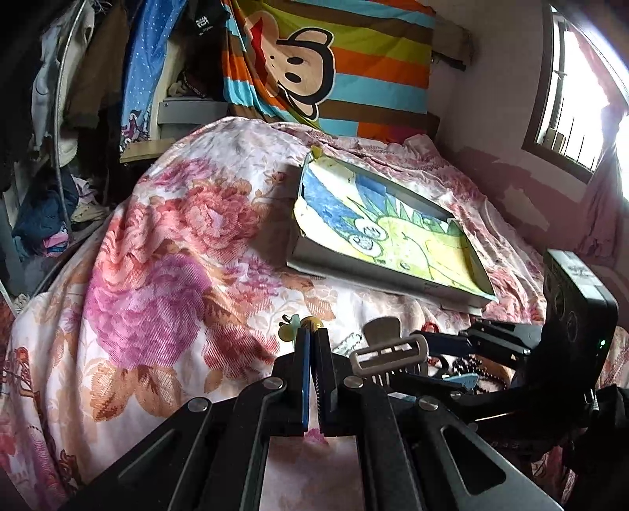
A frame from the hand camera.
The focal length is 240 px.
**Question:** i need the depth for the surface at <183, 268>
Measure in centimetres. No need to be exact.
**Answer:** 20cm.

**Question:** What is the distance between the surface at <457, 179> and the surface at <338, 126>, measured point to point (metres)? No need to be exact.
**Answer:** 0.83m.

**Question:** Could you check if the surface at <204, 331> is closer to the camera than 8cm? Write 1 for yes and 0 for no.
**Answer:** 0

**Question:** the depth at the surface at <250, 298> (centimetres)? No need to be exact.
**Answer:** 21cm.

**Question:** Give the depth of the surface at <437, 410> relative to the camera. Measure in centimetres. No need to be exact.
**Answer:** 6cm.

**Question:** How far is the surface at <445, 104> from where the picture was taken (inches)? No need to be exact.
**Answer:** 54in.

